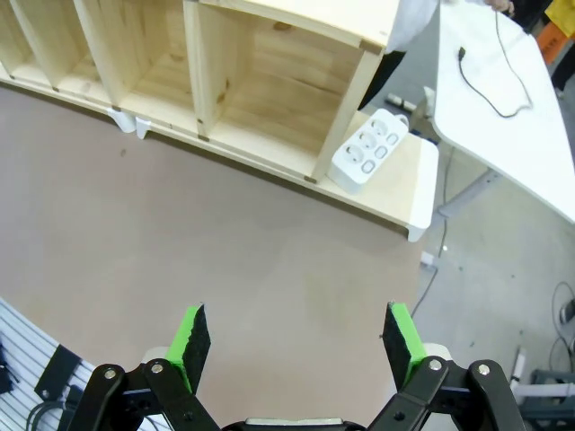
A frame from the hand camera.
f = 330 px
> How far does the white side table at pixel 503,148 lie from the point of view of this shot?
about 74.4 cm
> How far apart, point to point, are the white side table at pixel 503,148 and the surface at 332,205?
about 56.6 cm
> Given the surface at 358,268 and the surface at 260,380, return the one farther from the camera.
the surface at 358,268
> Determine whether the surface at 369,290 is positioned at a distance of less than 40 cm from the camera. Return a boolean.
false
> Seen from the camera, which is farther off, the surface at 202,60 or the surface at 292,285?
the surface at 292,285
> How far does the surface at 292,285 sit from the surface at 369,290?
about 13.3 cm
